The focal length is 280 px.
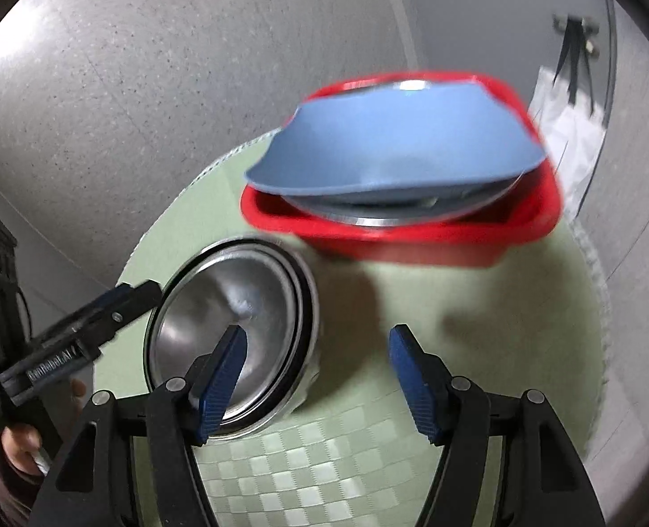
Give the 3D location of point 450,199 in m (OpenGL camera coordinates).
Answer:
(0.064, 0.032, -0.126)

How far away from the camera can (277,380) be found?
0.13 meters

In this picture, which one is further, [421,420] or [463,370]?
[463,370]

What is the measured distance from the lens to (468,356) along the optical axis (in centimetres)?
16.0

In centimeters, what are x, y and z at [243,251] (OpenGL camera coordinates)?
(-5.7, 0.8, -18.8)

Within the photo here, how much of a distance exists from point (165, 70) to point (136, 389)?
37.98 inches

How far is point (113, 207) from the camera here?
2.935 feet

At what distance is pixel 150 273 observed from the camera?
0.33m

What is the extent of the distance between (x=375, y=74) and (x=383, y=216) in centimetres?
120.1

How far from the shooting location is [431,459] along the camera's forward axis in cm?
13.1

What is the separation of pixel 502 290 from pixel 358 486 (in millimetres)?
170

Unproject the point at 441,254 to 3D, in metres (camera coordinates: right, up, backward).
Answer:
(0.081, 0.006, -0.179)

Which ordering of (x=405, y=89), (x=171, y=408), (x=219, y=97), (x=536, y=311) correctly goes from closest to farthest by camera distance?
(x=171, y=408), (x=536, y=311), (x=405, y=89), (x=219, y=97)

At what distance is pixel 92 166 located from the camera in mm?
732

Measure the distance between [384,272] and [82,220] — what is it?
50.38 inches

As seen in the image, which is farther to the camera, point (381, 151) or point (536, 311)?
point (381, 151)

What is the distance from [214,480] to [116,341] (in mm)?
245

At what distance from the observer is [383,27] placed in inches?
32.74

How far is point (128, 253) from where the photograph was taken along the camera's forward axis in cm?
107.3

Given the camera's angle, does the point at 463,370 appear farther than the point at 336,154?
No

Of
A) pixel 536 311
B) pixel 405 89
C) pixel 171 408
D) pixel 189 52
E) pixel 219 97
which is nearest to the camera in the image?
pixel 171 408

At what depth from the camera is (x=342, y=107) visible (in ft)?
0.78

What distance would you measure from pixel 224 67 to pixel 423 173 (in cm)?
92.2
